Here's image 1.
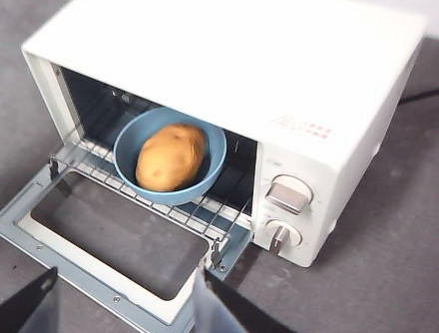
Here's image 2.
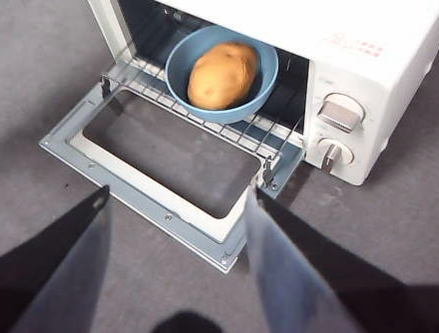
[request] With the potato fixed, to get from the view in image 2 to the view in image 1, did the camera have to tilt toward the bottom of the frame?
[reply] no
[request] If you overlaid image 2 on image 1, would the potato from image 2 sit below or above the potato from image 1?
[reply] above
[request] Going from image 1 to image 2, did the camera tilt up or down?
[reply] down
